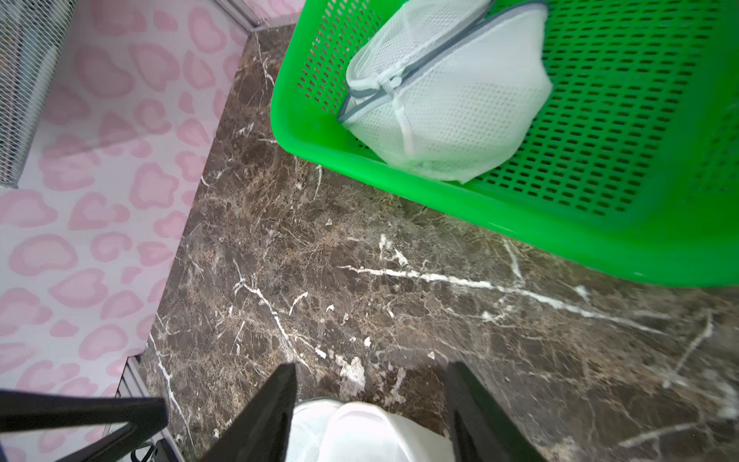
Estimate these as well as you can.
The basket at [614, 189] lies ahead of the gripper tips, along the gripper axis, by 131 mm.
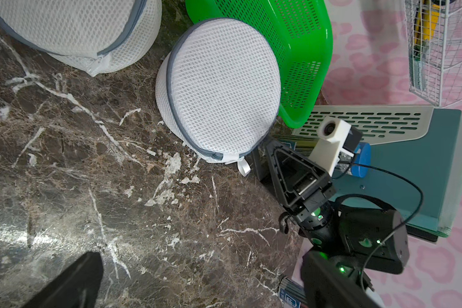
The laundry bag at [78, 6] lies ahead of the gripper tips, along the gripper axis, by 164 mm.
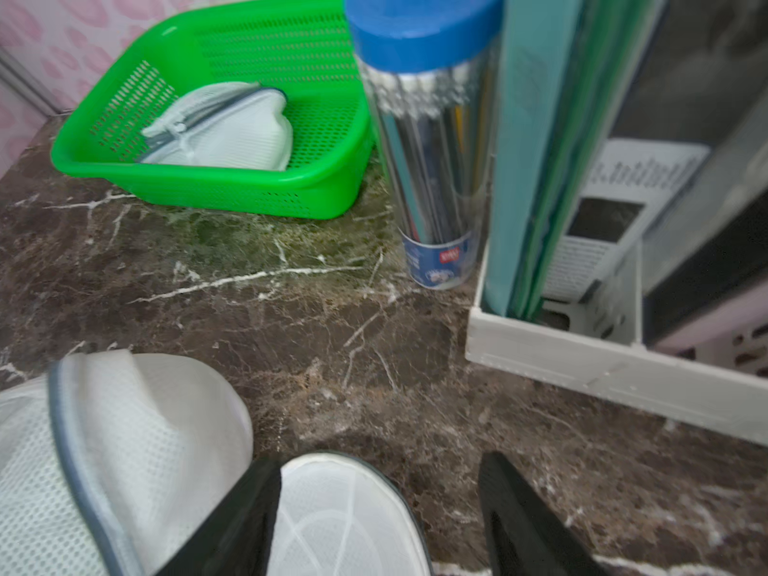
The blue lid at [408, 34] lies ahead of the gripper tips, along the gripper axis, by 83 mm.
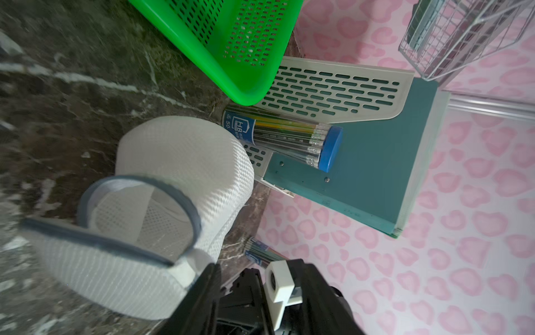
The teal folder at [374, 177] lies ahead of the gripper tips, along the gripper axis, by 197 mm.
